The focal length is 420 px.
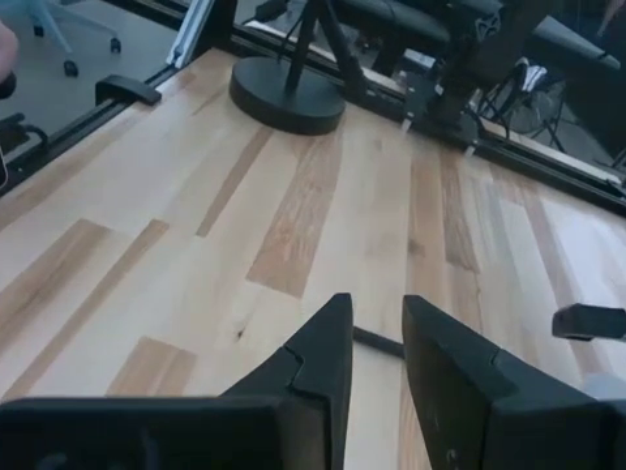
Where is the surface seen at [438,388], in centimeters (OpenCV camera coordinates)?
(2.3, 2.8, 7.7)

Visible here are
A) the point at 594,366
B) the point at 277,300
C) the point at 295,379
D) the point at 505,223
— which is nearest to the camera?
the point at 295,379

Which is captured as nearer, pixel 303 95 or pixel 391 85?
pixel 303 95

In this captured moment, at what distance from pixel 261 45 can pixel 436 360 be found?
670mm

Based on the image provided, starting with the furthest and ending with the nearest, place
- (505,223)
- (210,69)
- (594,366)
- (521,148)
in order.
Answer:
(521,148)
(210,69)
(505,223)
(594,366)

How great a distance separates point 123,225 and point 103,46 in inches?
95.93

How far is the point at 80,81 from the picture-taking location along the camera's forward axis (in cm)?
202.9

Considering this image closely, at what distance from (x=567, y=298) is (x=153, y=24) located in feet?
2.159

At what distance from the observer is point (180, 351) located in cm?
27.4

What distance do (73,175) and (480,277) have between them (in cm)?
38.8

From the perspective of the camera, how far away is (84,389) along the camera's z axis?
240mm

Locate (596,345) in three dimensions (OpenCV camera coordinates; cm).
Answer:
(28.7, 11.1, 40.8)

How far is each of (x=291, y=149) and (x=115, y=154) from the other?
7.35 inches

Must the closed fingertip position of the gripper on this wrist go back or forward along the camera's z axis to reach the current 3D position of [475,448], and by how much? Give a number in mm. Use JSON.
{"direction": "back", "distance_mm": 46}

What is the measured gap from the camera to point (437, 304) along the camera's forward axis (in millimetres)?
379

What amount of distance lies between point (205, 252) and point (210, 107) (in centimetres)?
23.7

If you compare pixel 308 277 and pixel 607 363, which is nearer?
pixel 308 277

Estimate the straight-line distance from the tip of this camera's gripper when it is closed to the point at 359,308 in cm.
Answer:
24.2

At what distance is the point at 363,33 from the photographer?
93.9cm

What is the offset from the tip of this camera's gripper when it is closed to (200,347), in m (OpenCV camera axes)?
(-0.090, 0.054, 0.171)

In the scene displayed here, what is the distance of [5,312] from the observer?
10.20 inches

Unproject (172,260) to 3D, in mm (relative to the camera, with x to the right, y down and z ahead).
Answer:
(-105, 19, 325)

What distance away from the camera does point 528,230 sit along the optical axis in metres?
0.535

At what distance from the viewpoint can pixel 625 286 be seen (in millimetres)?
510

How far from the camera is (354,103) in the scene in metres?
0.650

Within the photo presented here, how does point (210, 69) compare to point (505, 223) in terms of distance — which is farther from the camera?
point (210, 69)

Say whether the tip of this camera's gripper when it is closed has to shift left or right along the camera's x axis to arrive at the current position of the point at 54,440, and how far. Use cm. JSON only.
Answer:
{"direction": "left", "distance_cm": 3.9}
